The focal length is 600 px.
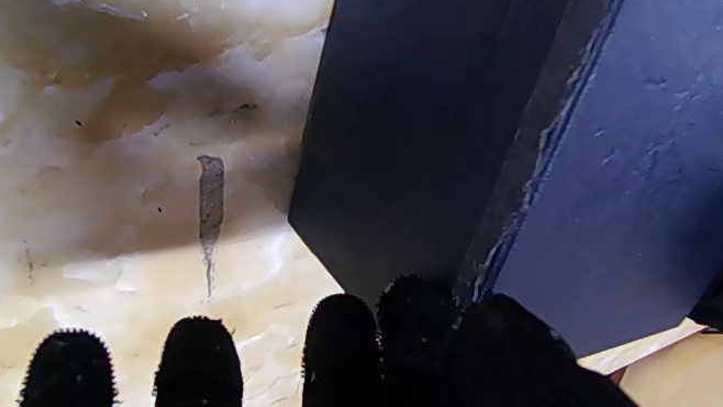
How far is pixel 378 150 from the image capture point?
17.8 centimetres

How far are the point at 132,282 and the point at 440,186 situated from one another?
120mm

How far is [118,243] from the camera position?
7.90 inches

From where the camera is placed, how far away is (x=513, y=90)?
0.13m

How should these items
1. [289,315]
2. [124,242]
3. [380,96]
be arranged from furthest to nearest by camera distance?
[289,315], [124,242], [380,96]

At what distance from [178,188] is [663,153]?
14.6 cm

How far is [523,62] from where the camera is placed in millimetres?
132

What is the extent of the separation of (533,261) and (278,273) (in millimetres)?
133

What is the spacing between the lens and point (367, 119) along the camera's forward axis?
18.2cm

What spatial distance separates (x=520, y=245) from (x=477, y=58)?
4.5cm

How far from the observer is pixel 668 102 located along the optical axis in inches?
5.66

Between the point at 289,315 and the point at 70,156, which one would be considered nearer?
the point at 70,156

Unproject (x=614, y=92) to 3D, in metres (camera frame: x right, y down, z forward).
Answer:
(0.054, -0.024, 0.130)

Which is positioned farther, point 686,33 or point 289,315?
point 289,315

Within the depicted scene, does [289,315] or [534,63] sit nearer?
[534,63]

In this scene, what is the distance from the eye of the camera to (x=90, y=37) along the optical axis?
163 mm

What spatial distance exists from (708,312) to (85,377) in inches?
8.67

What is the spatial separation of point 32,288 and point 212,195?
0.211ft

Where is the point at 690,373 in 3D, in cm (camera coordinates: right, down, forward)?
(32.0, 16.5, 56.7)

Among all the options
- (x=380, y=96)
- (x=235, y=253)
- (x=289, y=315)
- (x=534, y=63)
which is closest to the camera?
(x=534, y=63)

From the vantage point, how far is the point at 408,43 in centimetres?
16.4

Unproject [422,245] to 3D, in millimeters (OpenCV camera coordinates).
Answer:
(16, 11, 160)

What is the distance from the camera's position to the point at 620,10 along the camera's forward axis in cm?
11.8
